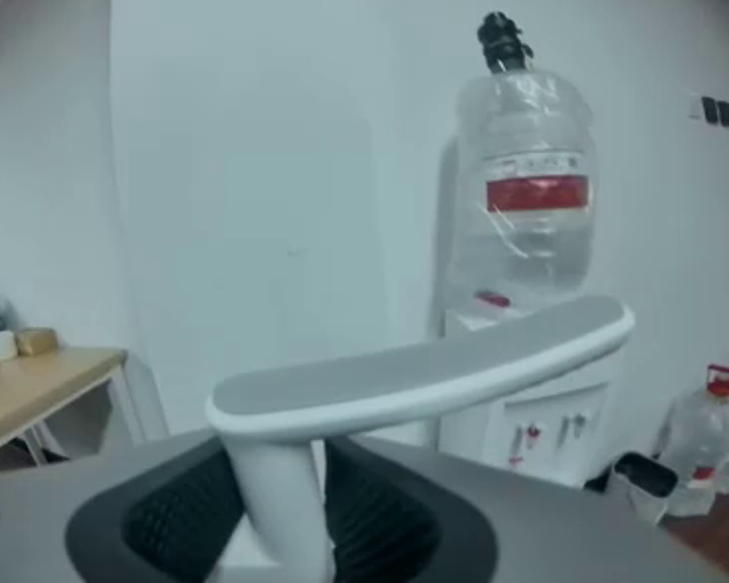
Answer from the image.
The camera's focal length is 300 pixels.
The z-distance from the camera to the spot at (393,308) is 80.3 centimetres.
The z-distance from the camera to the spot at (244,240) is 51.0 centimetres.
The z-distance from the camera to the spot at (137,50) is 40.4 centimetres.
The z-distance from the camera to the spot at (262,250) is 51.6 centimetres.
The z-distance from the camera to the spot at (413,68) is 66.5 centimetres.
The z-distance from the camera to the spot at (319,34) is 43.3 centimetres.
